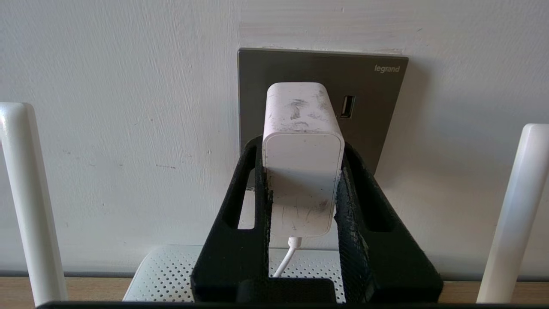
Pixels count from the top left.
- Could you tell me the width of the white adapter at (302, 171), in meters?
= 0.030
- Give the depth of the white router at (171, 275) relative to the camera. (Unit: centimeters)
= 20.8
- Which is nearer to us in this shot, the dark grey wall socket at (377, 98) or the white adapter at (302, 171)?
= white adapter
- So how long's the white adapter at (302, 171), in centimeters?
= 7.1
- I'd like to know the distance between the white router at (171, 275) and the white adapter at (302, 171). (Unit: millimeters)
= 155
